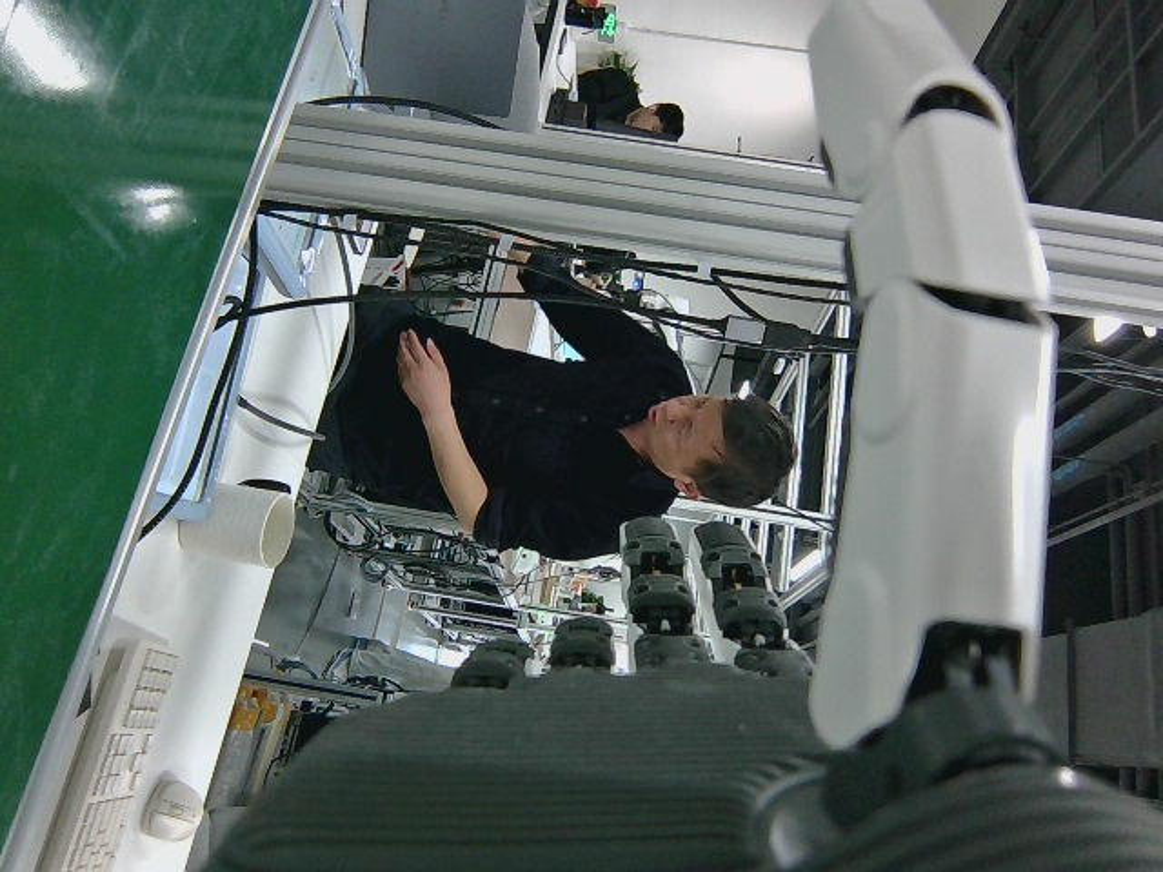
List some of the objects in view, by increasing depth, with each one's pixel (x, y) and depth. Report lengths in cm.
- white keyboard: [91, 818]; 78.8 cm
- white paper roll: [244, 524]; 90.3 cm
- white computer mouse: [173, 811]; 94.7 cm
- gray monitor: [460, 55]; 117.9 cm

